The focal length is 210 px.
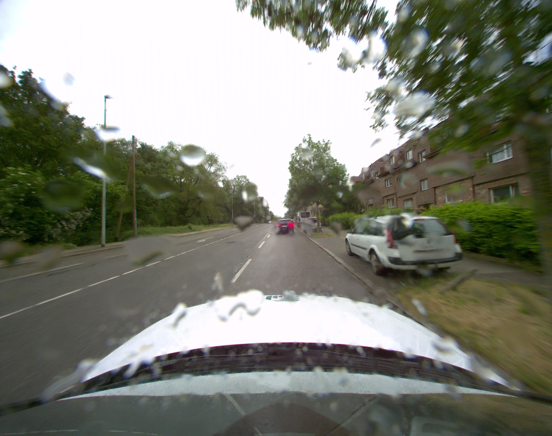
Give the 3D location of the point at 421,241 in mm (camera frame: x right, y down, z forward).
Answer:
(3157, 535, 4587)

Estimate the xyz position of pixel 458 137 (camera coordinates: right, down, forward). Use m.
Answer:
(2.55, -1.11, 2.94)

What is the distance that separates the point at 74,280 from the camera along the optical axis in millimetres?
5454

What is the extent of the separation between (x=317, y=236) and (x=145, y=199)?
22601mm

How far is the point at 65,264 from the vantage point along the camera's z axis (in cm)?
799

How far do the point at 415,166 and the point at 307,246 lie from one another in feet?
57.7

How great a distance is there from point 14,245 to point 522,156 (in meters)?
18.6

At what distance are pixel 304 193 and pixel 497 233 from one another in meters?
13.1

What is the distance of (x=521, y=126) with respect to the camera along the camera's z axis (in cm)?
246

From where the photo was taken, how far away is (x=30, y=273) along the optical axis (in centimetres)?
652

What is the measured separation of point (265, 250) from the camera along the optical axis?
9.89m

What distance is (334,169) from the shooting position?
17430mm

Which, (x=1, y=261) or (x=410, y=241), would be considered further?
(x=1, y=261)

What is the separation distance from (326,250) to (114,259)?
911cm

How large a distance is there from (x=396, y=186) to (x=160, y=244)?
2521cm

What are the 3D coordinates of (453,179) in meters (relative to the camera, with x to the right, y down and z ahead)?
(13.88, -2.92, 16.54)

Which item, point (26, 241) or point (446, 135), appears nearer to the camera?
point (446, 135)

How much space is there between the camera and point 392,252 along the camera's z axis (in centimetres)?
468

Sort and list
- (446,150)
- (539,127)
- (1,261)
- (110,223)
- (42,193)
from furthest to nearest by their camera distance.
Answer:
(110,223), (42,193), (1,261), (446,150), (539,127)

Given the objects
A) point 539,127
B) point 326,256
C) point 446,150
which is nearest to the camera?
point 539,127

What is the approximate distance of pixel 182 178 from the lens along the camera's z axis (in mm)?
48542

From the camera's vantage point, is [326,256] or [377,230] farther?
[326,256]

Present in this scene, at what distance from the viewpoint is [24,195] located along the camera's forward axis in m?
10.5
